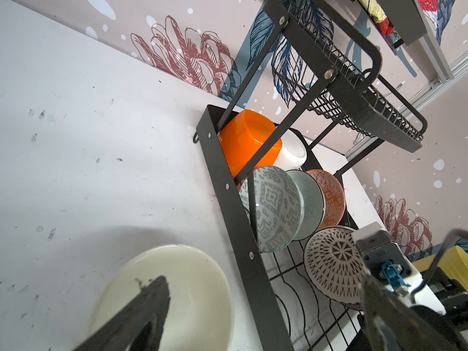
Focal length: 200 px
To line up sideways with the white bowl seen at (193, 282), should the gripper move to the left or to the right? left
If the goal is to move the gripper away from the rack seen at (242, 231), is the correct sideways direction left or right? right
